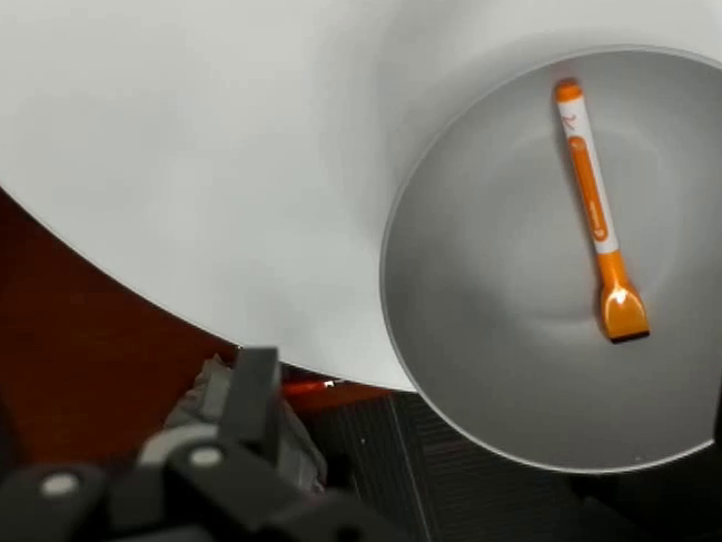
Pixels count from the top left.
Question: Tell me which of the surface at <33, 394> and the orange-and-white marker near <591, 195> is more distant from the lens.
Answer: The surface at <33, 394>

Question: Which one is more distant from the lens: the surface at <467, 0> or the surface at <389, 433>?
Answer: The surface at <389, 433>

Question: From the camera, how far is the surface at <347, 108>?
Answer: 0.353 m

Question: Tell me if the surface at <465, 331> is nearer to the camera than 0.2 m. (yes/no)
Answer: No

